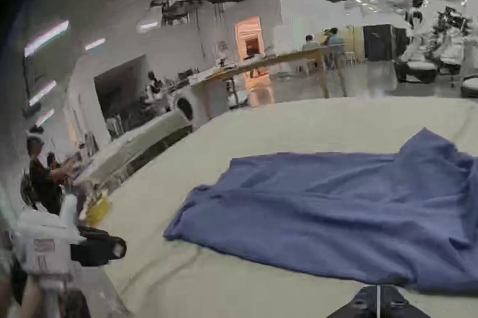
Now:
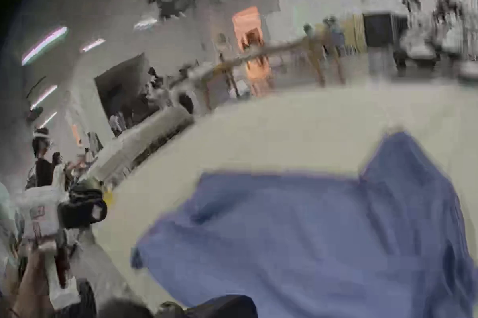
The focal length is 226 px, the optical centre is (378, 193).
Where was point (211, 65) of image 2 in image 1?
[214, 71]
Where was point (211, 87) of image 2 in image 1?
[211, 94]
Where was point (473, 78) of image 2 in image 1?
[475, 90]
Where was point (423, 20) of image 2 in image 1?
[425, 34]
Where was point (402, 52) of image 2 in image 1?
[403, 65]
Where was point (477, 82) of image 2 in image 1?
out of view
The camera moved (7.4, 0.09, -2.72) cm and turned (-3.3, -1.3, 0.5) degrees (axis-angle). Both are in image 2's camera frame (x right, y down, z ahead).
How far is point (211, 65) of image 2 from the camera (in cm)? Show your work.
Match in image 1: (214, 71)
Lens distortion: too large to triangulate
Depth ≈ 195.9 cm
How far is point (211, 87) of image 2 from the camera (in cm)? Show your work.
Match in image 1: (211, 94)
Lens distortion: too large to triangulate
Depth ≈ 215.0 cm
